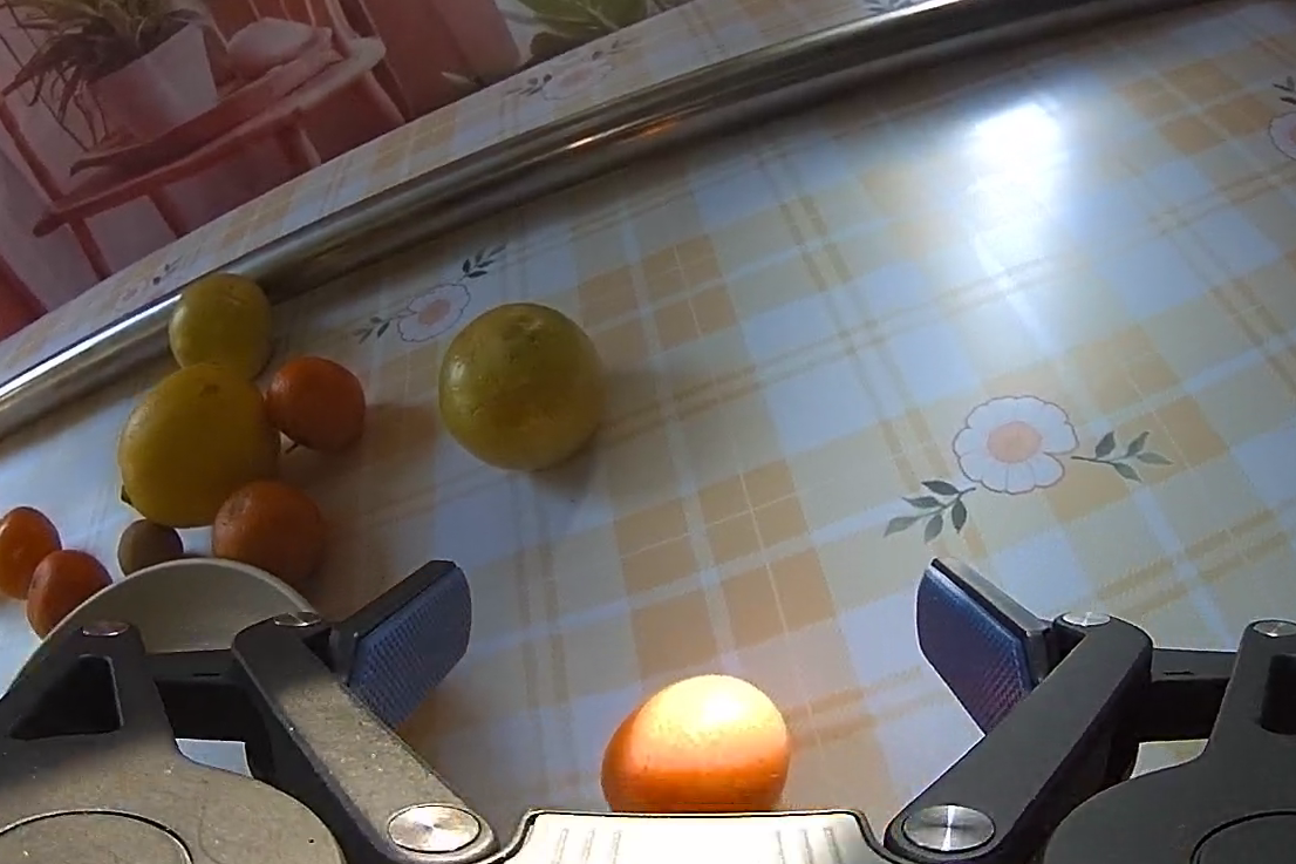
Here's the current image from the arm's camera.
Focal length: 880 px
1. Which is farther from the spot the photo was taken from, the bowl seen at (190, 603) or the small orange mandarin seen at (710, 746)? Use a full sentence.
As for the bowl seen at (190, 603) and the small orange mandarin seen at (710, 746), the farther away is the bowl.
2. The yellow-green round fruit seen at (522, 375) — how wide is it in reality? Use a full sentence.
For the yellow-green round fruit seen at (522, 375), the width is 0.047 m.
3. How far does the yellow-green round fruit seen at (522, 375) lie from the point of view of this shot? Use a full sentence.
The camera is separated from the yellow-green round fruit seen at (522, 375) by 0.233 m.
